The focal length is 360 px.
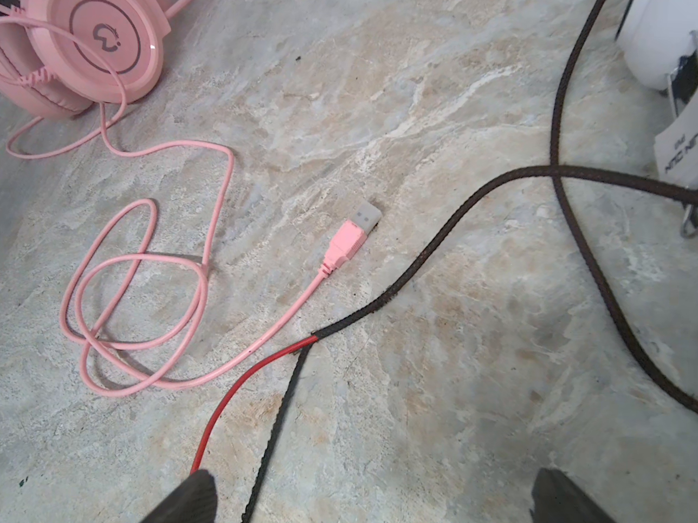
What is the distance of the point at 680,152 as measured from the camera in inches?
5.46

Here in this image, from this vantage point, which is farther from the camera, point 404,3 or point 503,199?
point 404,3

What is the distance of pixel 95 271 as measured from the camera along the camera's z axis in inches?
12.01

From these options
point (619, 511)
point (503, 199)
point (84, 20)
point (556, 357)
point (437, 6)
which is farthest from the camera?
point (84, 20)

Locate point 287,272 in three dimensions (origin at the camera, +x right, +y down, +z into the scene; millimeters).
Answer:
(-38, 8, 235)

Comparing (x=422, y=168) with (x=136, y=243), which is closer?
(x=422, y=168)

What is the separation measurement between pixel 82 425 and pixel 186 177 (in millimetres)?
182

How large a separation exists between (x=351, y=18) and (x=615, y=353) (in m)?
0.306

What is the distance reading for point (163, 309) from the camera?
0.858 ft

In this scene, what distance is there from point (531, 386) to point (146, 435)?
0.220 m

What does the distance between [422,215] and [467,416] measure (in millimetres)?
107

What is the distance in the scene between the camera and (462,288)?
187mm

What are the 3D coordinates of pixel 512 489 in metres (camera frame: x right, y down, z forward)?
(0.069, 0.090, 0.144)

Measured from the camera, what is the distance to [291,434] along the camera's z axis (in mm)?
190

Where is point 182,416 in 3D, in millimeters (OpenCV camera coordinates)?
(-98, 87, 221)

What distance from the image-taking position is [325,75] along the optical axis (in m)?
0.301

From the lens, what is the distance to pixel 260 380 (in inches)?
8.27

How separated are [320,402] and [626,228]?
173 millimetres

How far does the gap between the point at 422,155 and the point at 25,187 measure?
41.6 centimetres

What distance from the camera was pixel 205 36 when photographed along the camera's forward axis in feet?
1.305

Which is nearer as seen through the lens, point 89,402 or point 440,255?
point 440,255

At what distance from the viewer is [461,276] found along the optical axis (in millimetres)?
190

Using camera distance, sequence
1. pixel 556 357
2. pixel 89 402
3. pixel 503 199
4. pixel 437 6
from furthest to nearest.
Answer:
1. pixel 437 6
2. pixel 89 402
3. pixel 503 199
4. pixel 556 357
